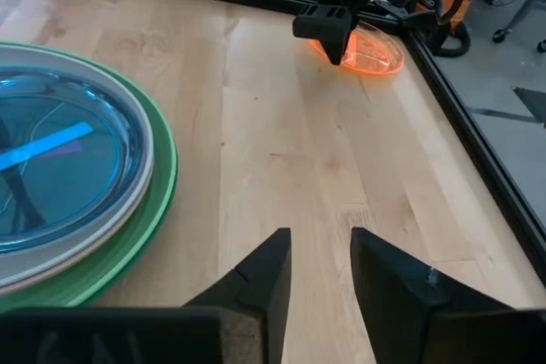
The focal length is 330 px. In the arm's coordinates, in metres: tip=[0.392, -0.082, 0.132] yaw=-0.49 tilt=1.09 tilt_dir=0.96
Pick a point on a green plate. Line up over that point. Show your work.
Green plate: pixel (74, 288)
Going straight down, the gripper lands at: (256, 349)
Gap right in the image ≈ -0.104 m
Gap up in the image ≈ 0.012 m
Image right, in the arm's axes = (cos(yaw), sin(yaw)) = (cos(-0.49), sin(-0.49)) = (0.882, -0.471)
Image up, in the arm's axes = (-sin(yaw), cos(yaw)) = (0.471, 0.882)
Move = gap right × image right + gap up × image up = -0.104 × (0.882, -0.471) + 0.012 × (0.471, 0.882) = (-0.086, 0.060) m
New position = tip + move = (0.392, -0.082) + (-0.086, 0.060) = (0.306, -0.022) m
Distance to move = √((-0.086)² + 0.060²) = 0.105 m
Lined up before moving (within 0.02 m)? 0.105 ≥ 0.02, so no
